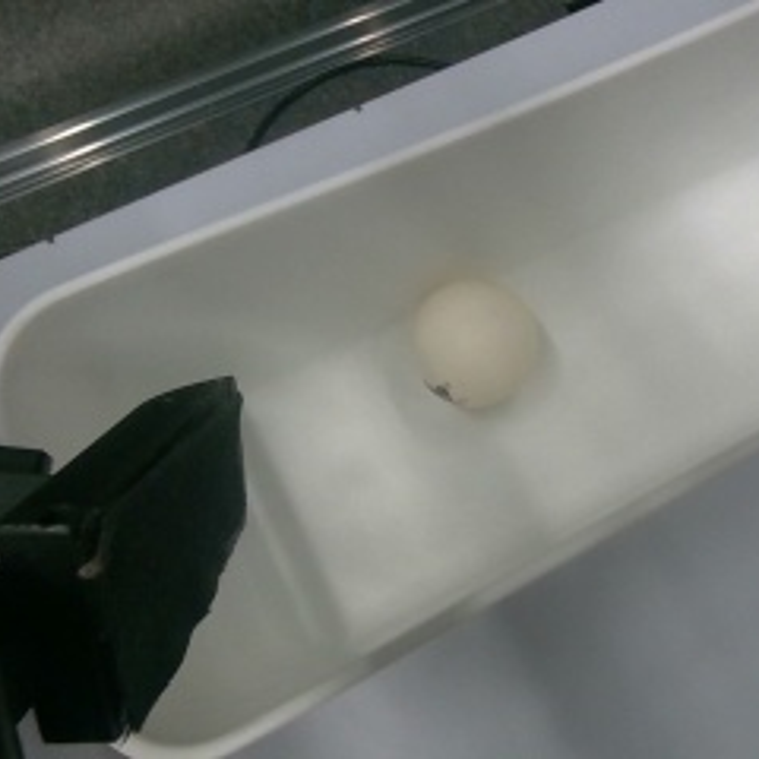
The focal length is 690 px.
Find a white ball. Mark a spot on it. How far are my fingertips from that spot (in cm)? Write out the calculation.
Where the fingertips would meet: at (511, 419), depth ≈ 11.2 cm
White ball: at (475, 327), depth ≈ 23.7 cm
Forward = object depth − fingertip depth = 23.7 − 11.2 = 12.5 cm
Right of the fingertips ≈ -0.2 cm
Down from the fingertips ≈ -2.4 cm
Total distance = √(forward² + right² + down²) = √(12.5² + (-0.2)² + (-2.4)²) = 12.7 cm
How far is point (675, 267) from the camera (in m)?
0.252
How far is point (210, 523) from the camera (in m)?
0.080
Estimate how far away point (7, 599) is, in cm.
6.1
